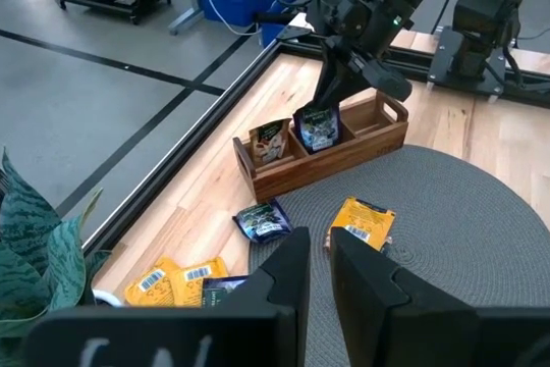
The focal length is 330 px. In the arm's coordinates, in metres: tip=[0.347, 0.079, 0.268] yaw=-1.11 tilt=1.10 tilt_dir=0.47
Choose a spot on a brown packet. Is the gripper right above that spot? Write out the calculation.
Brown packet: pixel (268, 143)
Where the gripper would land: below the image
Error right in the image ≈ -0.048 m
Error up in the image ≈ 0.297 m
Image right, in the arm's axes = (cos(yaw), sin(yaw)) = (cos(-1.11), sin(-1.11)) = (0.445, -0.896)
Image up, in the arm's axes = (-sin(yaw), cos(yaw)) = (0.896, 0.445)
Move = error right · image right + error up · image up = -0.048 · (0.445, -0.896) + 0.297 · (0.896, 0.445) = (0.245, 0.175) m
Target = tip + move = (0.347, 0.079) + (0.245, 0.175) = (0.592, 0.254) m
Length of the move = √(0.245² + 0.175²) = 0.301 m
Lined up (within 0.02 m)? 0.301 ≥ 0.02, so no
